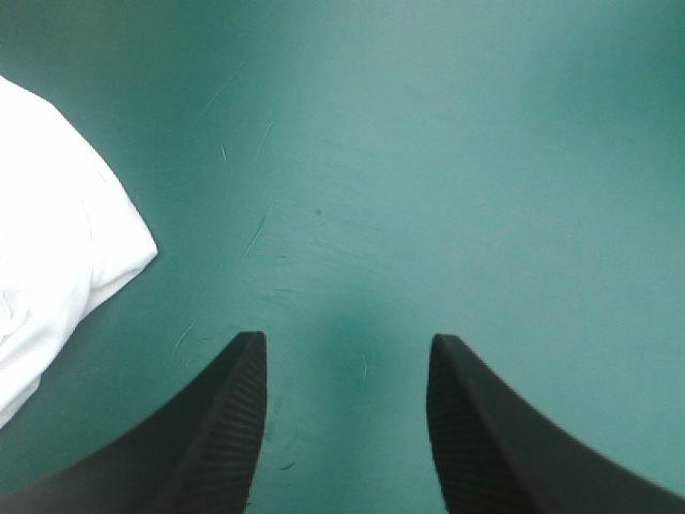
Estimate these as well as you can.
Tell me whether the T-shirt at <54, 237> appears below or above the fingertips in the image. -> In the image, the T-shirt at <54, 237> is above the fingertips.
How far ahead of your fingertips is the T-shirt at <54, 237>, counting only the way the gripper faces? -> 20.6 cm more.
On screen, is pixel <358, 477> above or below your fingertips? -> Pixel <358, 477> appears below the fingertips in the shot.
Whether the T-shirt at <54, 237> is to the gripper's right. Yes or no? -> no
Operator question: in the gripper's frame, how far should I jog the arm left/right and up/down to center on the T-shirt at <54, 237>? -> Move the gripper 18.1 cm to the left and 4.7 cm down.
